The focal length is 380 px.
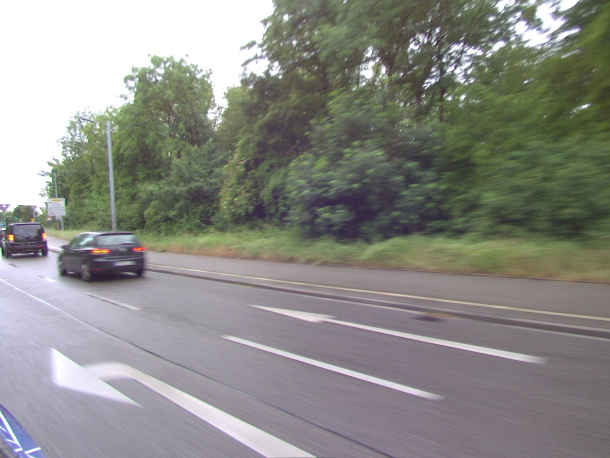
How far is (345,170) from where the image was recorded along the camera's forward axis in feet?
46.4

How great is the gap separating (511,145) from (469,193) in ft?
6.47

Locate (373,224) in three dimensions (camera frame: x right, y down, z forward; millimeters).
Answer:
(2368, -150, 13105)

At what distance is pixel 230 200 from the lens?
20596 mm

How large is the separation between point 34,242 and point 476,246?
21.6 metres

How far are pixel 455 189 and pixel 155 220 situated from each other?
19273 millimetres

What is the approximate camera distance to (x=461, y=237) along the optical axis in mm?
12266

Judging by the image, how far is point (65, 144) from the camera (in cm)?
5170

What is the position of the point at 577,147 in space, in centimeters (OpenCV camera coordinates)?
(717, -208, 1005)

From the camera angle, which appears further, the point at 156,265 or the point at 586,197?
the point at 156,265

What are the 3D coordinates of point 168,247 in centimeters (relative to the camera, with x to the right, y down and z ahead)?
(-715, 97, 1993)

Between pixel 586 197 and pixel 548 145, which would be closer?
pixel 586 197

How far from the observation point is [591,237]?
889 centimetres

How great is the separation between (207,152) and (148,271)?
17.6m

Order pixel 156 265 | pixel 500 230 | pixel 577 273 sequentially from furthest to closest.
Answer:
pixel 156 265, pixel 500 230, pixel 577 273

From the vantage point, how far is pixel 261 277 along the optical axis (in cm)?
1087

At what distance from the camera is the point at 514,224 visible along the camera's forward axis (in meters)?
11.0

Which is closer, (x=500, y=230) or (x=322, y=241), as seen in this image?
(x=500, y=230)

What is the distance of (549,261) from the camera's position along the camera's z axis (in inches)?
328

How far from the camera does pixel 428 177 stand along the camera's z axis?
12.8 metres

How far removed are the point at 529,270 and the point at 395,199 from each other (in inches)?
229

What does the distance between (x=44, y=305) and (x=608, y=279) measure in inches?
452

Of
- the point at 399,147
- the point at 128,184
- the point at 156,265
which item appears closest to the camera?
the point at 156,265
